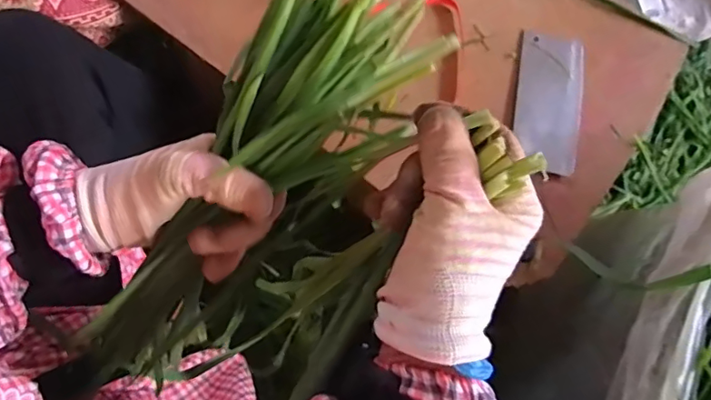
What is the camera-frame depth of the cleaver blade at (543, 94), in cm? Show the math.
Edges: (563, 38), (548, 174)
Real size across the line of sight ≈ 15.1 cm
Size in the image = √((563 - 548)² + (174 - 38)²) = 137 px
Focal length ≈ 520 px
Distance = focal length × real size / size in the image = 520 × 15.1 / 137 = 57.3 cm
